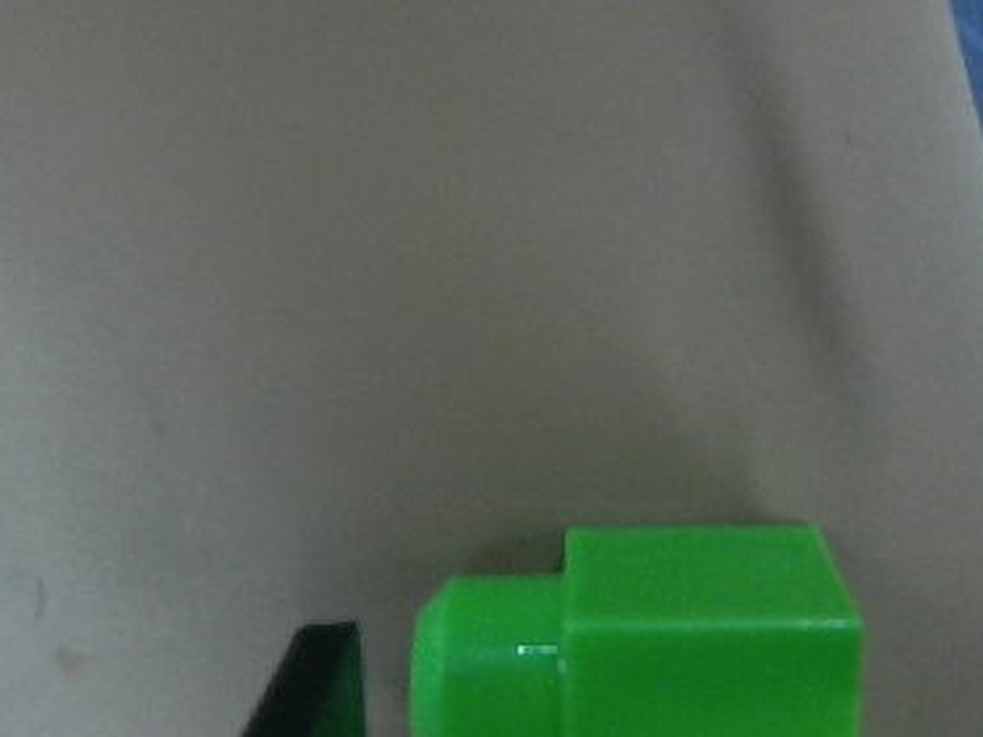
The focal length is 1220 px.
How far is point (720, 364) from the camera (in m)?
0.180
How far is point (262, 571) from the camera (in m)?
0.183
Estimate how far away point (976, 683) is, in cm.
18.9
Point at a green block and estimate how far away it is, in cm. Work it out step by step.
Pixel: (647, 696)
Opposite edges: (414, 686), (858, 686)
Apparent size = 858 − 414 = 444 px
True size ≈ 5.7 cm
Depth = focal length × true size ÷ apparent size = 1220 × 5.7 ÷ 444 = 15.7 cm
